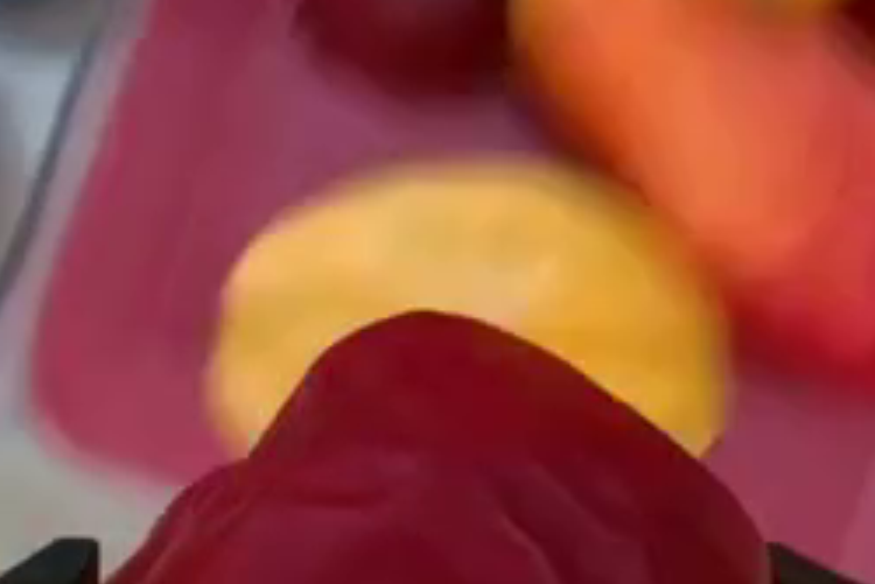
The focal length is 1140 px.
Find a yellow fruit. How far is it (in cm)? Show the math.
Position in the image: (502, 243)
Endpoints: (226, 303), (716, 306)
Size in pixels = sqrt((716 - 226)^2 + (306 - 303)^2) = 490 px
Actual size ≈ 9.4 cm
Distance from the camera = focal length * actual size / size in pixels = 1140 * 9.4 / 490 = 21.9 cm
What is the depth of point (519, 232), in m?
0.22
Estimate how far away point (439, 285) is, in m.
0.21
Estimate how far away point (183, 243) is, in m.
0.27
